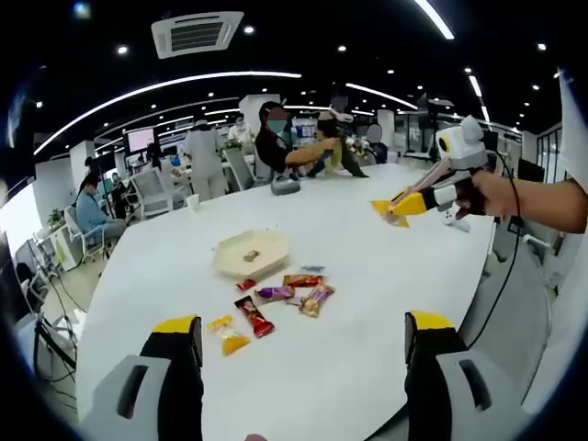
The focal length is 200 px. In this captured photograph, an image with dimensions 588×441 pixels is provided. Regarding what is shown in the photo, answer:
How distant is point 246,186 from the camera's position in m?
1.40

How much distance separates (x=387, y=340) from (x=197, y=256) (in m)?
0.53

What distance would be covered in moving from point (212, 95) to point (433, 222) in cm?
580.5

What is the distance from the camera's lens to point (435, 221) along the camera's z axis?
61.2cm

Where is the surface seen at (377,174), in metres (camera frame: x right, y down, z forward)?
(0.574, -0.385, 1.332)

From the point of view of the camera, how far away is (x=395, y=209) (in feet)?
0.81

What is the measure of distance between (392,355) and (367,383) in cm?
6.4

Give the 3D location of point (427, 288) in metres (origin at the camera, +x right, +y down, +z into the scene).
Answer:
(0.282, 0.136, 0.346)

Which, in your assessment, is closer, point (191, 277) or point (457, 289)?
point (457, 289)

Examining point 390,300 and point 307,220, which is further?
point 307,220

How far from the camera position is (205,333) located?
290 mm

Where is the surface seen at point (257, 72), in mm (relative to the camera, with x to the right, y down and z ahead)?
(-880, -3223, 3076)

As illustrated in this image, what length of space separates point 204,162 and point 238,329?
219.9cm

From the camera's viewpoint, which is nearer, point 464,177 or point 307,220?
point 464,177

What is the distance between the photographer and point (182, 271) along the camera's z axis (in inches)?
18.06

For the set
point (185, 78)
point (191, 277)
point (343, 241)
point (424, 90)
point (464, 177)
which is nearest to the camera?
point (464, 177)

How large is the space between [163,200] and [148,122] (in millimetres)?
4897

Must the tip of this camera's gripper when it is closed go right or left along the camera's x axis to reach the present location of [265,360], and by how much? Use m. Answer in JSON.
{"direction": "left", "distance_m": 0.050}

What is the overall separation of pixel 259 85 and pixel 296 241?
5.60 metres

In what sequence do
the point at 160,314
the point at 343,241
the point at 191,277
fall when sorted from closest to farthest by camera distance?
1. the point at 160,314
2. the point at 191,277
3. the point at 343,241

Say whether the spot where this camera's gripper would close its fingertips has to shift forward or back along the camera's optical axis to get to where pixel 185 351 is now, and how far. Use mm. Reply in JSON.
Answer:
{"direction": "back", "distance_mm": 62}

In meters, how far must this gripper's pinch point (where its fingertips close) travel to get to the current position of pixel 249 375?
0.21

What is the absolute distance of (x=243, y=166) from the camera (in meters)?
1.43

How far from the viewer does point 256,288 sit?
1.323ft

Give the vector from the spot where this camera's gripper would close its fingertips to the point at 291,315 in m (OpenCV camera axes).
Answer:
(-0.012, 0.115, 0.209)

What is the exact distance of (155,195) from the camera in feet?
5.67

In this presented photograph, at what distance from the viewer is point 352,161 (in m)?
1.23
